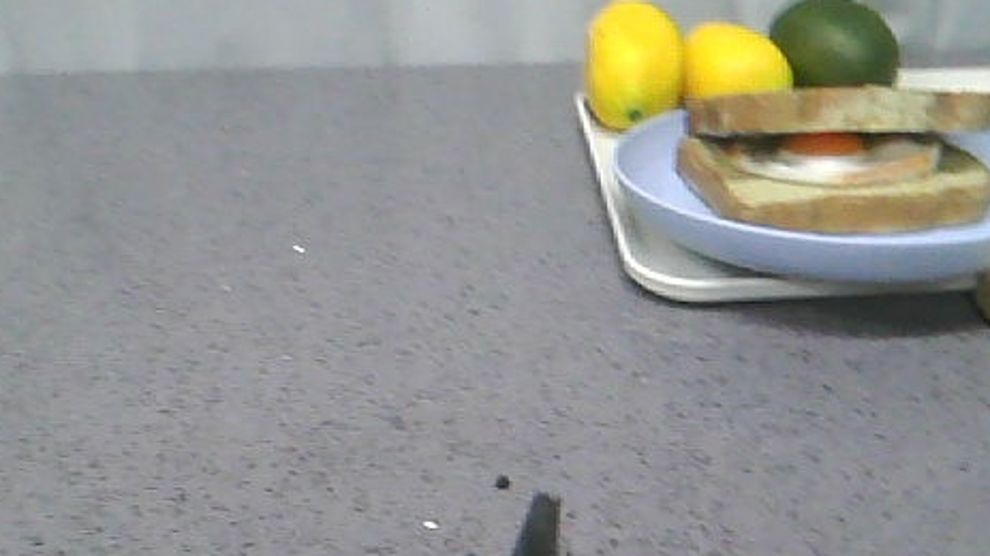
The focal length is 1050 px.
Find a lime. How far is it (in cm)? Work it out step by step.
Position in the image: (837, 39)
Endpoints: (775, 41), (894, 38)
Span in pixels = √((894 − 775)² + (41 − 38)²) = 119 px
Actual span ≈ 6.9 cm
Distance from the camera = focal length × actual span / span in pixels = 1050 × 6.9 / 119 = 60.9 cm
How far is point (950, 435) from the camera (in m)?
0.407
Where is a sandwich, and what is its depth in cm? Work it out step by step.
Position in the image: (830, 161)
Endpoints: (676, 159), (978, 159)
Span in pixels = 978 − 676 = 302 px
Actual span ≈ 15.2 cm
Distance from the camera = focal length × actual span / span in pixels = 1050 × 15.2 / 302 = 52.8 cm
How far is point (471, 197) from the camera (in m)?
0.591
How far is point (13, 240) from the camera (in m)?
0.555
